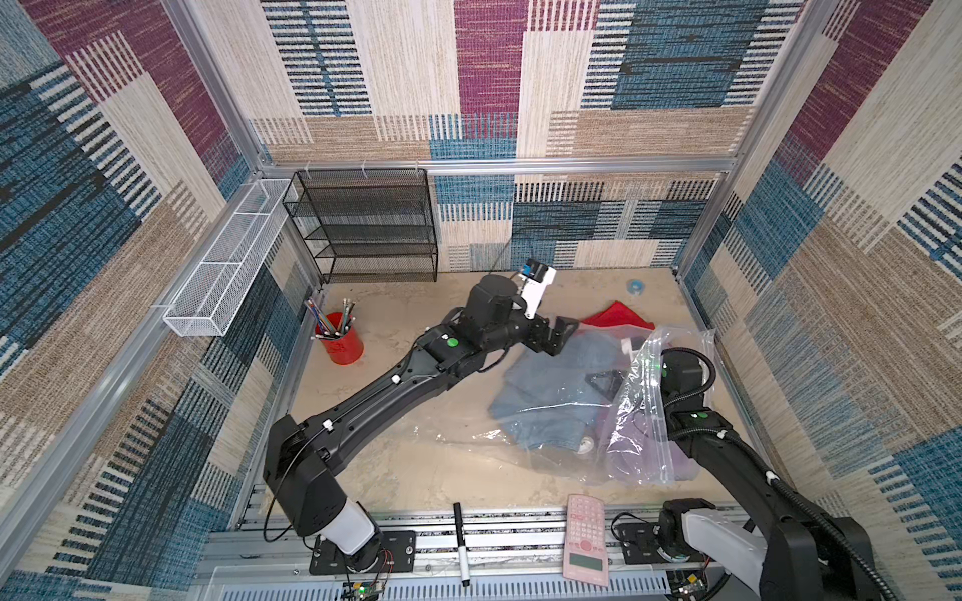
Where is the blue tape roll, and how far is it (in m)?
(636, 287), 1.188 m
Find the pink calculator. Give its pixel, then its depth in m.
(584, 523), 0.766 m
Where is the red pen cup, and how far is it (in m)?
(346, 348), 0.983 m
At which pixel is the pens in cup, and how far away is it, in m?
(328, 332), 0.893 m
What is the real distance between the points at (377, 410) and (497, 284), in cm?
24.0
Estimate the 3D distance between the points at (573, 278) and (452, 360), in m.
0.80
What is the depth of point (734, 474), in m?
0.53
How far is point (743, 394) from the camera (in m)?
0.99
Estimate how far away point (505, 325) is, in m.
0.56
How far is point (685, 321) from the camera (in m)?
1.12
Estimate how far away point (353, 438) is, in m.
0.44
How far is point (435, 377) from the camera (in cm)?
50.4
